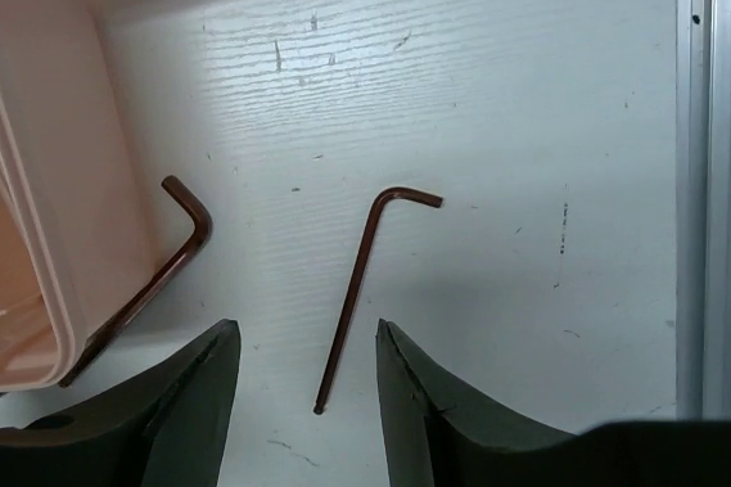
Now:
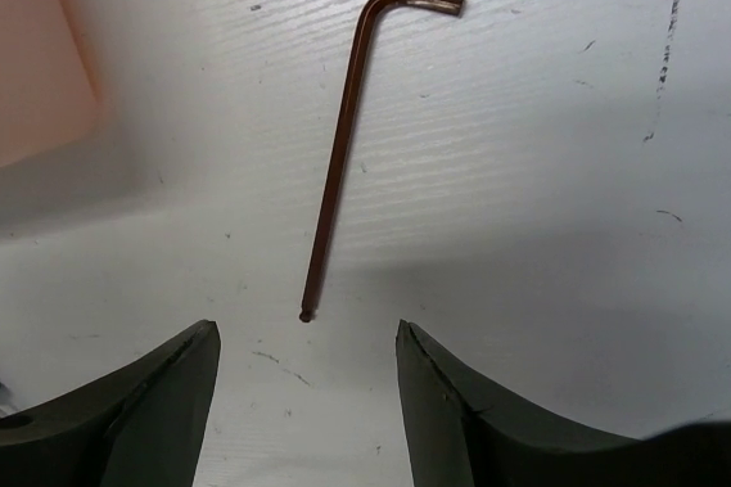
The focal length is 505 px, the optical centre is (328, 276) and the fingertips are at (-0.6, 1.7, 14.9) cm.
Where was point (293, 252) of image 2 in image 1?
[310, 360]
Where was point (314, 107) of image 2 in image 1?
[334, 257]
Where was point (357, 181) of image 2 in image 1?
[364, 309]
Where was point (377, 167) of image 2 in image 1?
[378, 300]
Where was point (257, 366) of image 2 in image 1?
[271, 453]
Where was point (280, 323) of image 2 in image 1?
[295, 416]
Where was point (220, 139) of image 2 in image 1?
[257, 276]
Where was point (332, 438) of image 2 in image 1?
out of view
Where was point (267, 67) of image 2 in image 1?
[300, 229]
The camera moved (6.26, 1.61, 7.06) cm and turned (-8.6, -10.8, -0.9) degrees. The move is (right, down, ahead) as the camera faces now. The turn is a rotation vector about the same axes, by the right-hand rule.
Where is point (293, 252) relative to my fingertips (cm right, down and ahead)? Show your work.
Match in image 1: (310, 360)
Lens distortion: small
Without the rotation = (310, 360) rotated by (8.6, 10.8, 0.9) degrees = (405, 284)
Parallax in x = 405 - 293 = 112 px
Pixels from centre = 405 - 328 = 77 px
Depth = (focal length * move right - pixels from centre * move ahead) / parallax = (505 * 6.26 - 77 * 7.06) / 112 = (3161.3 - 543.62) / 112 = 2617.68 / 112 = 23.4 cm
Right of the camera = (x - centre x) * depth / focal length = (293 - 328) * 23.4 / 505 = -1.6 cm
Down from the camera = (y - centre y) * depth / focal length = (252 - 276) * 23.4 / 505 = -1.1 cm
From the fingertips = (right, down, depth) - fingertips = (-1.6, -1.1, 23.4) - (-0.6, 1.7, 14.9) = (-1.0, -2.8, 8.5) cm
If I closed now, would that point be between the fingertips? no
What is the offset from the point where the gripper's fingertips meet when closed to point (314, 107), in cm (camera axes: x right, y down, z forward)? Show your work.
Match in image 1: (334, 257)
Lens distortion: small
Without the rotation = (334, 257) rotated by (8.6, 10.8, 0.9) degrees = (433, 180)
Parallax in x = 433 - 314 = 119 px
Pixels from centre = 433 - 328 = 105 px
Depth = (focal length * move right - pixels from centre * move ahead) / parallax = (505 * 6.26 - 105 * 7.06) / 119 = (3161.3 - 741.3) / 119 = 2420 / 119 = 20.3 cm
Right of the camera = (x - centre x) * depth / focal length = (314 - 328) * 20.3 / 505 = -0.6 cm
Down from the camera = (y - centre y) * depth / focal length = (107 - 276) * 20.3 / 505 = -6.8 cm
From the fingertips = (right, down, depth) - fingertips = (-0.6, -6.8, 20.3) - (-0.6, 1.7, 14.9) = (0.0, -8.5, 5.4) cm
If I closed now, would that point be between the fingertips? no
